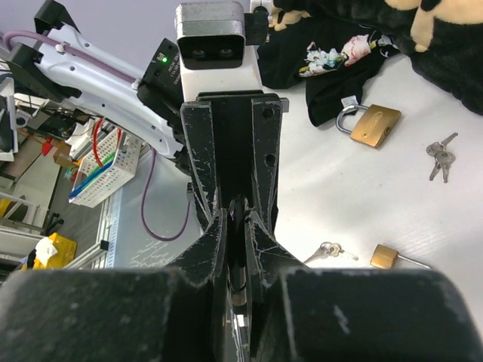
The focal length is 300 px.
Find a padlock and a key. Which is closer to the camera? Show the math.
Padlock: pixel (378, 121), depth ≈ 45.8 cm
Key: pixel (436, 147), depth ≈ 39.9 cm
Compare the depths: 39.9 < 45.8
Closer: key
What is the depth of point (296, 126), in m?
0.591
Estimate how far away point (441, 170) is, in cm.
38.6
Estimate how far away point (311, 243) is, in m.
0.464
